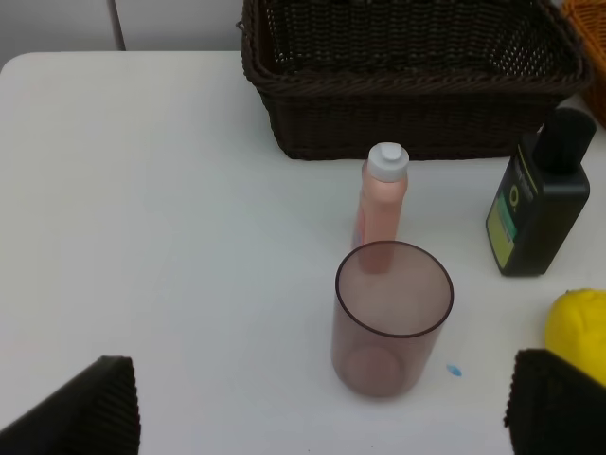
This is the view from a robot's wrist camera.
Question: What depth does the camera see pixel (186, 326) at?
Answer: 44 cm.

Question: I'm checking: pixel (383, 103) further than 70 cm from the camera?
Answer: No.

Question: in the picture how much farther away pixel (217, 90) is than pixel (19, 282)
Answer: 18 cm.

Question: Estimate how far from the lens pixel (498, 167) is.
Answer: 57 cm.

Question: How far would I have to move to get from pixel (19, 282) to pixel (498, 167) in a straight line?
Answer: 44 cm.

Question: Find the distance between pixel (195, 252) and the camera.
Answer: 49 cm.

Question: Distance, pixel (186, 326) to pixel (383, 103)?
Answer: 25 cm.

